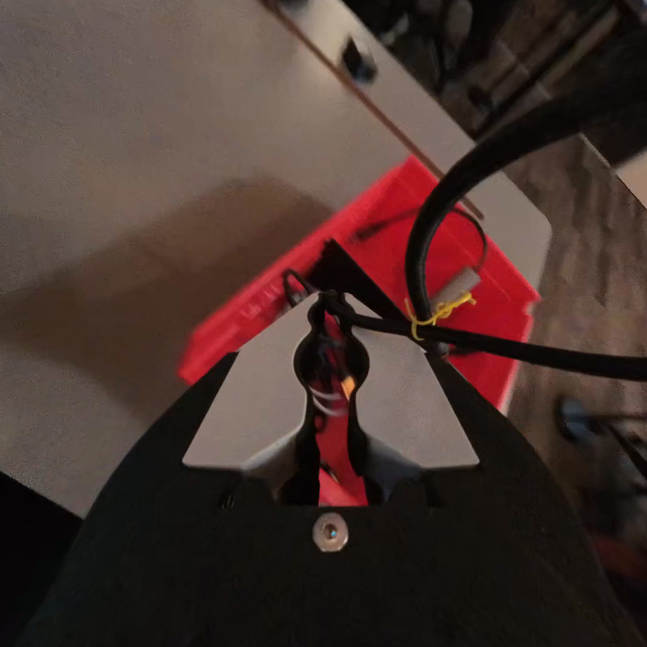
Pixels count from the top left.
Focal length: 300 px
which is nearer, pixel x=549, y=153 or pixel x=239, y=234 pixel x=239, y=234
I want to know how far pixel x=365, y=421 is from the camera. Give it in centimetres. 7.3 cm
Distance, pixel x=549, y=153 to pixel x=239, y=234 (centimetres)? 319.9 cm
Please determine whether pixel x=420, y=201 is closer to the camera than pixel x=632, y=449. yep
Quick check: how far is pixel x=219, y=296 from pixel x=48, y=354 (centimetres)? 12.7 cm
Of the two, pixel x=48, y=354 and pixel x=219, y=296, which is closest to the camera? pixel x=48, y=354
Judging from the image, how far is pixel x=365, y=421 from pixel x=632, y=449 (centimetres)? 215.9 cm
